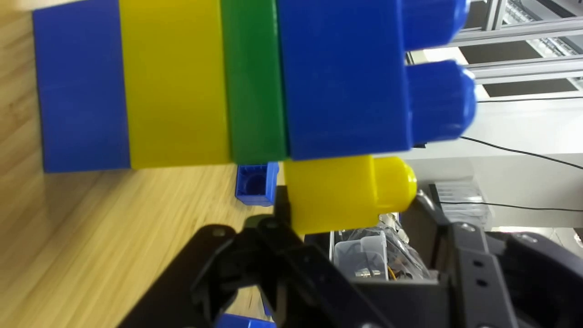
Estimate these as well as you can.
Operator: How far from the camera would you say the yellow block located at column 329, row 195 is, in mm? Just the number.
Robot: 142
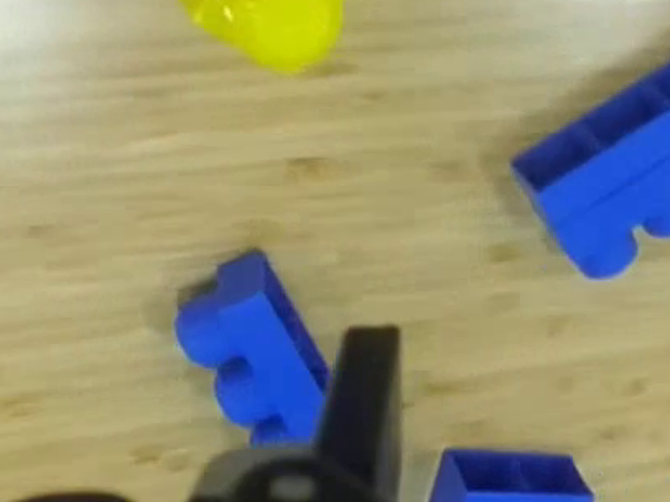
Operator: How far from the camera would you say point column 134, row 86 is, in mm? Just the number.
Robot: 429
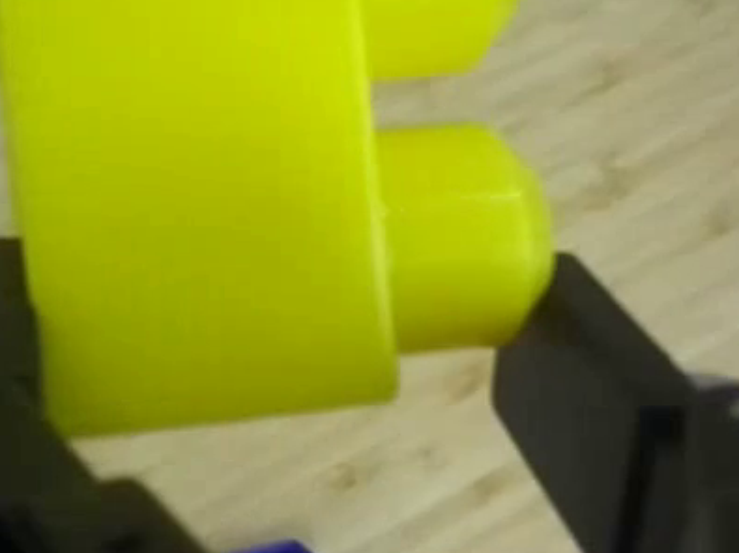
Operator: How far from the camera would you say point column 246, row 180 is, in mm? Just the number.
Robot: 134
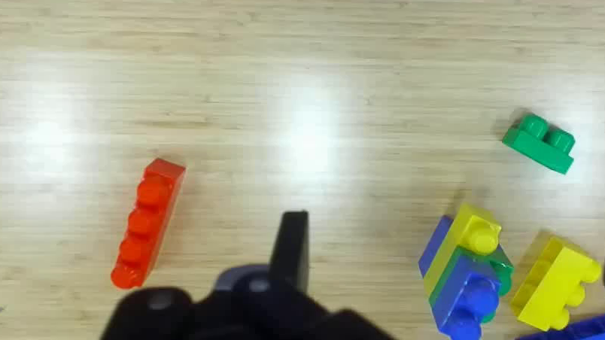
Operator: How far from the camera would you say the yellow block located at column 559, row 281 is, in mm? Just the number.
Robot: 554
